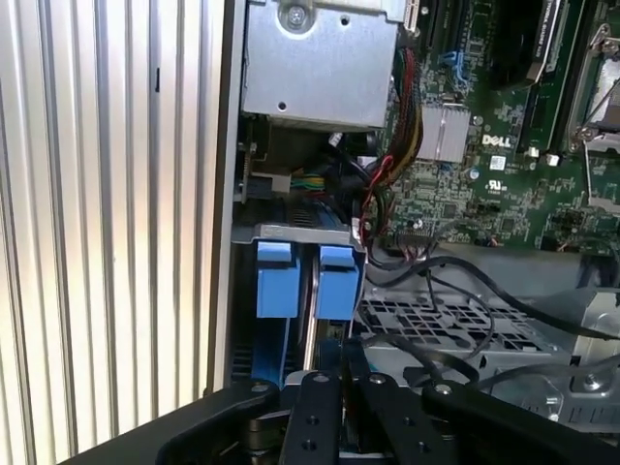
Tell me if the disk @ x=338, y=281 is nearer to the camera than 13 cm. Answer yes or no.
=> No
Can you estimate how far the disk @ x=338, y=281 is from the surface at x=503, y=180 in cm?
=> ~22.0 cm
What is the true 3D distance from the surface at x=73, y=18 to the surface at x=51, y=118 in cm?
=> ~7.8 cm
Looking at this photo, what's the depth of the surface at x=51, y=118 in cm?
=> ~30.5 cm
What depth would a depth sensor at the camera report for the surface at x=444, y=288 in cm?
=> ~36.7 cm
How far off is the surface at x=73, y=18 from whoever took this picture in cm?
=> ~29.0 cm
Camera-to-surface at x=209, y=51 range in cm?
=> ~31.2 cm
